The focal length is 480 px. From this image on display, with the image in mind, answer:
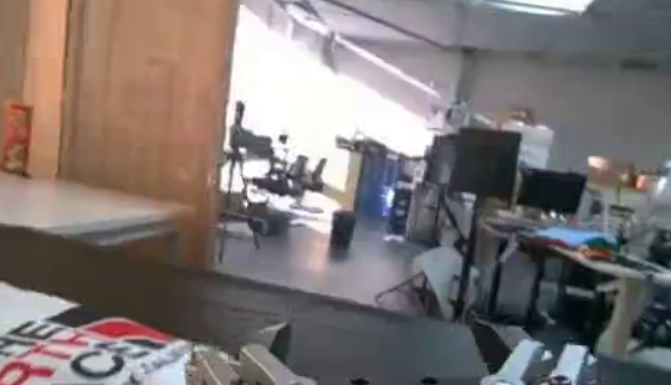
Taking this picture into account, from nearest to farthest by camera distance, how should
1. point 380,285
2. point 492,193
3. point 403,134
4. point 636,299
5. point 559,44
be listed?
point 636,299, point 492,193, point 380,285, point 559,44, point 403,134

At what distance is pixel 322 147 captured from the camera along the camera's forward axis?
6.640 m

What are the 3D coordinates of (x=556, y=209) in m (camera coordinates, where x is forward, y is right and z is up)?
(4.021, 1.911, -0.146)

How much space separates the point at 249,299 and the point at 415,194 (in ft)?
20.585

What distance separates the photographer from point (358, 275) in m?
4.344

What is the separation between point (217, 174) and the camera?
123.3cm

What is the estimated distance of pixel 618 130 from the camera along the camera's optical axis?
6.303 m

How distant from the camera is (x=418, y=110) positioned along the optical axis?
21.228 feet

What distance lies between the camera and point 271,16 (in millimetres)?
6424

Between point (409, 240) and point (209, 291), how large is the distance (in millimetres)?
6209

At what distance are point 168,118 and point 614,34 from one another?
17.994 ft

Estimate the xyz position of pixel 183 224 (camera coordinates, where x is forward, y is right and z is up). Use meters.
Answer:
(1.344, -0.419, -0.089)

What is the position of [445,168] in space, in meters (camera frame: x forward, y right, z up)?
(3.203, 0.740, 0.160)

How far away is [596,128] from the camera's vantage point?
633.1 centimetres

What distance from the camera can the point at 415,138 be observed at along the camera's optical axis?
656.6 cm

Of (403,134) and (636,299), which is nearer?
(636,299)

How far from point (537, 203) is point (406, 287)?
1.347 metres

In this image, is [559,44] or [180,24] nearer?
[180,24]

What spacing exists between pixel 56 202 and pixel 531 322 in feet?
10.503

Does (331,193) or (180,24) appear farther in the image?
(331,193)

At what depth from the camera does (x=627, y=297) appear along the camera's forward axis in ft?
5.044

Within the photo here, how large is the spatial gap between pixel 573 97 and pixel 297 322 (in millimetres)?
6744

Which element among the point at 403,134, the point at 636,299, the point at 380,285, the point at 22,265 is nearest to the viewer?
the point at 22,265
